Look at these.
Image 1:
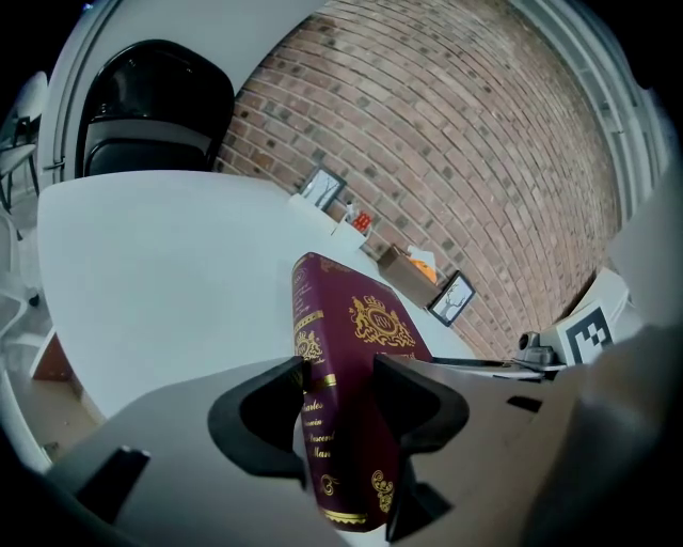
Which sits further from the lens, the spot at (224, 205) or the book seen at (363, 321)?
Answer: the spot at (224, 205)
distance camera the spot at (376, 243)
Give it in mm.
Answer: around 581 millimeters
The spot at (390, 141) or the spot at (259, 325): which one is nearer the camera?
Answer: the spot at (259, 325)
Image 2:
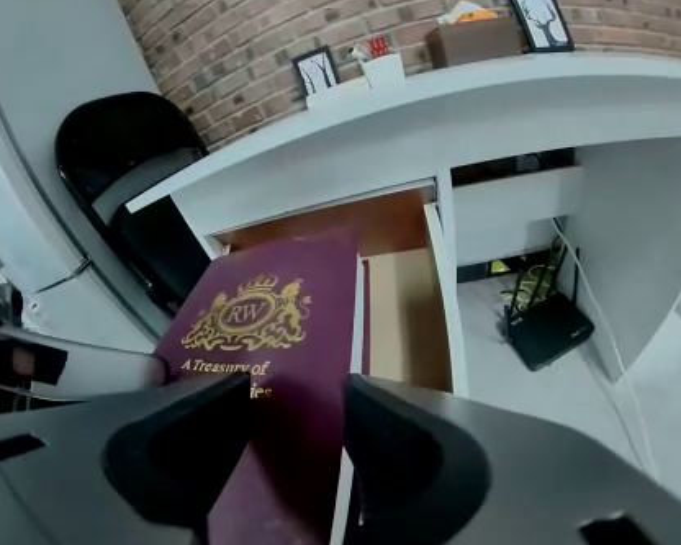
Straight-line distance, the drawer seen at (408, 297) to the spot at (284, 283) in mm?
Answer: around 181 millimeters
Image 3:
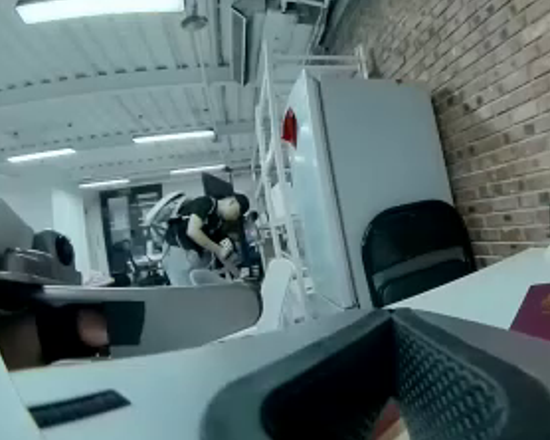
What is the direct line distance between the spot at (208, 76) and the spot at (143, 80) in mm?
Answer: around 813 millimeters
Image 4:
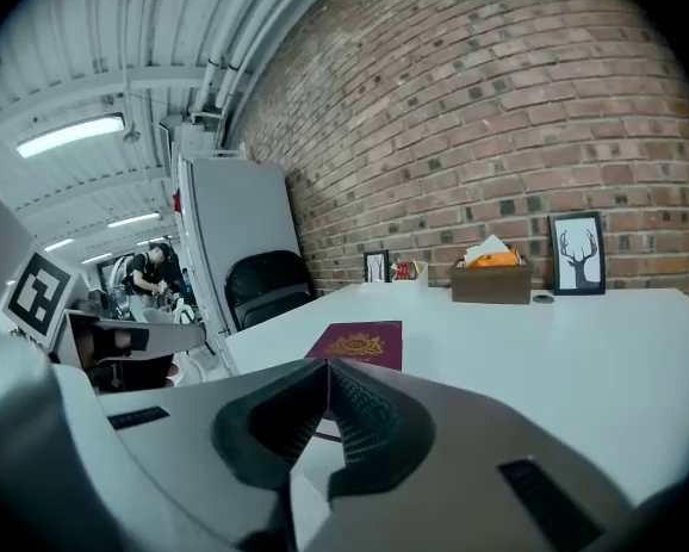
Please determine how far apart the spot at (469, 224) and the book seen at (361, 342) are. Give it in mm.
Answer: around 485 millimeters
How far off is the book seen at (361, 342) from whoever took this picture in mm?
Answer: around 299 millimeters
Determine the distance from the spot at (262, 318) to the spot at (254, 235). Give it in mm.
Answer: around 424 millimeters
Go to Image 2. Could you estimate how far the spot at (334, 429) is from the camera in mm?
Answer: around 95 millimeters
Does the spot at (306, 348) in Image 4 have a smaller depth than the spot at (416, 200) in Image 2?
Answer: nope
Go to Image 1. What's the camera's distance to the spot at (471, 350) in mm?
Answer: around 695 millimeters
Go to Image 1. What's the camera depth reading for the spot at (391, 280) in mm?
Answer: around 494 millimeters
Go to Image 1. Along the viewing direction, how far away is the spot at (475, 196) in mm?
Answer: around 454 millimeters
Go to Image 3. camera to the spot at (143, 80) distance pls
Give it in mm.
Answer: around 3593 millimeters
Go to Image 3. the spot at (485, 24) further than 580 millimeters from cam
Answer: yep
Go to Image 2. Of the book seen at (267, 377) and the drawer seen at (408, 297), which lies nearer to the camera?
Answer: the book
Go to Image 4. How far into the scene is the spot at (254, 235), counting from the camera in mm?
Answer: around 841 millimeters
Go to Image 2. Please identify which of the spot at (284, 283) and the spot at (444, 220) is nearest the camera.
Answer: the spot at (284, 283)
